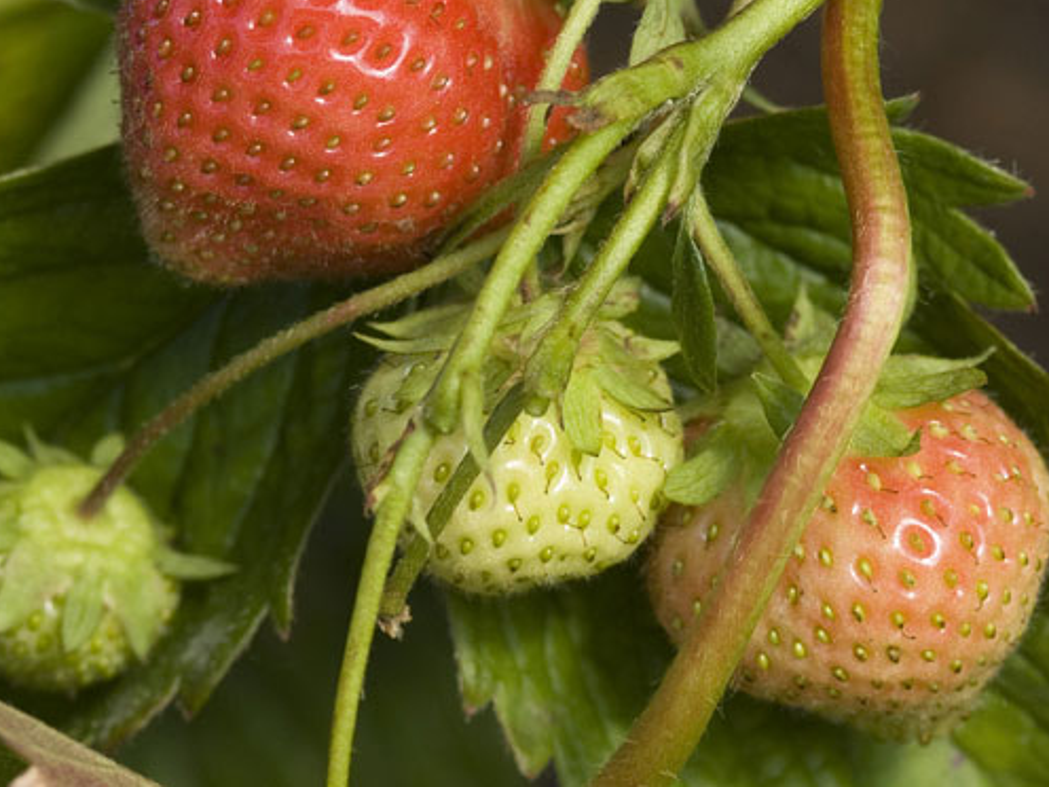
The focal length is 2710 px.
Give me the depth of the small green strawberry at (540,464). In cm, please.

I'd say 18.5 cm.

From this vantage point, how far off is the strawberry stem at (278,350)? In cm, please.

Maybe 18.2 cm.

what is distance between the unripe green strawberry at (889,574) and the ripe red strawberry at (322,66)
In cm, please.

They're about 5.3 cm apart.

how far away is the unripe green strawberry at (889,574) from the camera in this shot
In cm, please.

Its depth is about 18.9 cm.

